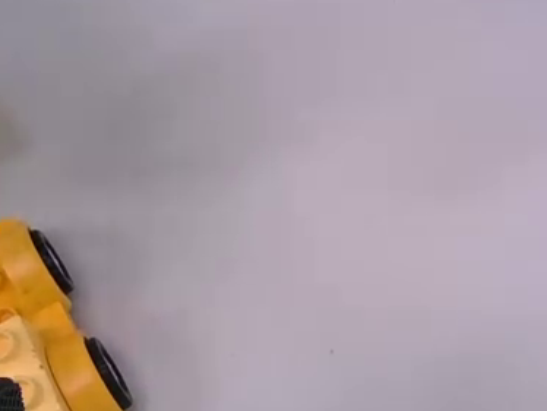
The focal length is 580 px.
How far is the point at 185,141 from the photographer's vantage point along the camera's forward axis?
0.255 metres

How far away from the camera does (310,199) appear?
0.796 feet

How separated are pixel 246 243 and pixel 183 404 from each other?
0.065m

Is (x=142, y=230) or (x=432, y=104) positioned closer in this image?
(x=142, y=230)

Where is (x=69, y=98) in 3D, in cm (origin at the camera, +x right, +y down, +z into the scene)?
(-9.3, -4.9, 26.5)

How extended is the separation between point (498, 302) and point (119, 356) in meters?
0.146

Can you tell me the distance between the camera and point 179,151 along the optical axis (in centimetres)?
25.3

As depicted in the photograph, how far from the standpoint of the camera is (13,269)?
195 mm

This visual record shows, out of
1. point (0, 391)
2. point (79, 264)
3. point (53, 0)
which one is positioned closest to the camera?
point (0, 391)

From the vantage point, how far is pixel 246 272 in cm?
22.7

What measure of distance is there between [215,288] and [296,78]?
0.110 m

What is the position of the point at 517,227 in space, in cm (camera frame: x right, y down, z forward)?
(10.3, 0.9, 23.8)

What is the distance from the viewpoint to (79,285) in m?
0.224

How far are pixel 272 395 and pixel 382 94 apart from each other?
146 millimetres

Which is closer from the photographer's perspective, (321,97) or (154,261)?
(154,261)

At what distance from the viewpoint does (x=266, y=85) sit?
27.0 centimetres

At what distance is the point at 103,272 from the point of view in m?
0.227

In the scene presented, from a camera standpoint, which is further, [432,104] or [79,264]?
[432,104]

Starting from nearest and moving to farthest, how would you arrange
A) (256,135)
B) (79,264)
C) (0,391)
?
(0,391), (79,264), (256,135)

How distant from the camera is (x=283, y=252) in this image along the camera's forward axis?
0.232 metres

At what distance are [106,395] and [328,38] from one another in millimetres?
194

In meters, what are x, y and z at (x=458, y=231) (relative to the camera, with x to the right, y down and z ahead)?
(0.077, 0.011, 0.237)

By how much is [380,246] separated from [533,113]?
105 mm
